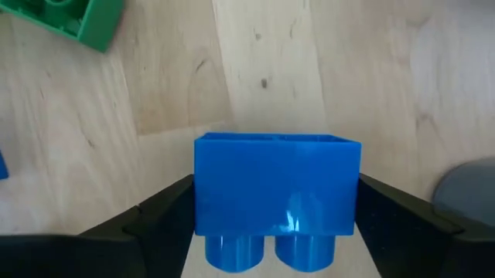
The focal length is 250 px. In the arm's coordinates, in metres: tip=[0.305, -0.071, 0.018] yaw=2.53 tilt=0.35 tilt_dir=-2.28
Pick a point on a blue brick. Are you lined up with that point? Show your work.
Blue brick: pixel (276, 192)
Where the gripper would land: (272, 182)
Gap right in the picture ≈ -0.001 m
Gap up in the picture ≈ -0.001 m
Picture right, in the arm's axes = (cos(yaw), sin(yaw)) = (cos(2.53), sin(2.53)) = (-0.819, 0.574)
Picture up, in the arm's axes = (-sin(yaw), cos(yaw)) = (-0.574, -0.819)
Move = gap right × picture right + gap up × picture up = -0.001 × (-0.819, 0.574) + (-0.001) × (-0.574, -0.819) = (0.001, 0.000) m
Target = tip + move = (0.305, -0.071) + (0.001, 0.000) = (0.306, -0.071) m
Length of the move = √(0.001² + 0.000²) = 0.001 m
Lined up (within 0.02 m)? 0.001 < 0.02, so yes
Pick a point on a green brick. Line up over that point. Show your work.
Green brick: pixel (66, 18)
Where the gripper would land: (272, 182)
Gap right in the picture ≈ -0.084 m
Gap up in the picture ≈ 0.068 m
Picture right, in the arm's axes = (cos(yaw), sin(yaw)) = (cos(2.53), sin(2.53)) = (-0.819, 0.574)
Picture up, in the arm's axes = (-sin(yaw), cos(yaw)) = (-0.574, -0.819)
Move = gap right × picture right + gap up × picture up = -0.084 × (-0.819, 0.574) + 0.068 × (-0.574, -0.819) = (0.030, -0.104) m
Target = tip + move = (0.305, -0.071) + (0.030, -0.104) = (0.335, -0.175) m
Length of the move = √(0.030² + (-0.104)²) = 0.108 m
Lined up already (within 0.02 m)? 0.108 ≥ 0.02, so no
